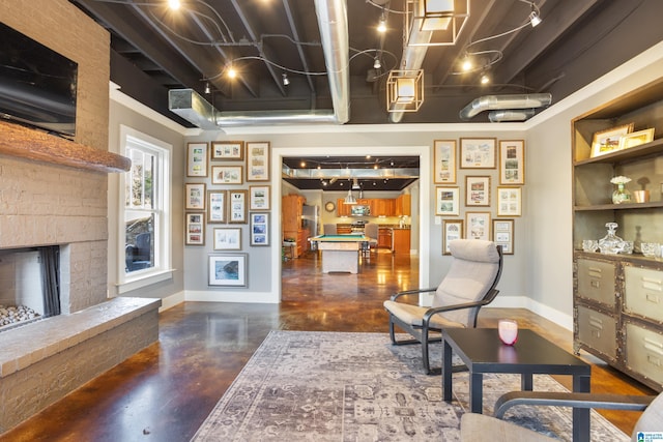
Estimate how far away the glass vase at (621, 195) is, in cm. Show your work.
Endpoints: (621, 183), (621, 203)
Actual size ≈ 16.2 cm
Size in pixels = 203 - 183 = 20 px
Focal length ≈ 310 px
Distance = focal length × actual size / size in pixels = 310 × 16.2 / 20 = 251.1 cm
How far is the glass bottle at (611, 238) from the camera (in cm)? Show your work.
Endpoints: (611, 222), (611, 254)
Actual size ≈ 26.6 cm
Size in pixels = 254 - 222 = 32 px
Distance = focal length × actual size / size in pixels = 310 × 26.6 / 32 = 257.7 cm
